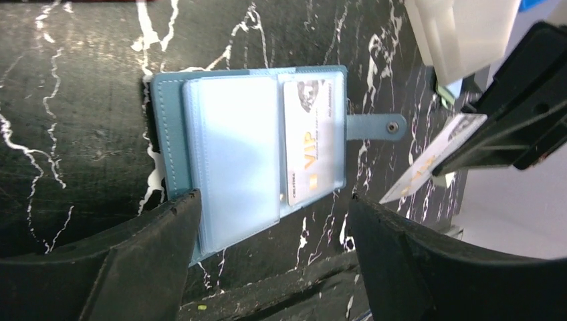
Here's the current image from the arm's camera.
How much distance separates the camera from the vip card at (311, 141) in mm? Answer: 211 millimetres
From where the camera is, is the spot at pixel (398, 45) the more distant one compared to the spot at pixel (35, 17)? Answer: Yes
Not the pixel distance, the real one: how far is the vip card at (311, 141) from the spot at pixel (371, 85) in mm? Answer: 112 millimetres
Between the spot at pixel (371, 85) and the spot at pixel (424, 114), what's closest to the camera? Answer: The spot at pixel (371, 85)
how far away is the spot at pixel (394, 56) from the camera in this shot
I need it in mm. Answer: 304 millimetres
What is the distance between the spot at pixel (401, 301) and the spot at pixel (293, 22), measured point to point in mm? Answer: 174 millimetres
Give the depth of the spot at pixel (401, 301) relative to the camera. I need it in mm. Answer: 88 millimetres
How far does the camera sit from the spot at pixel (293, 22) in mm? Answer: 192 millimetres
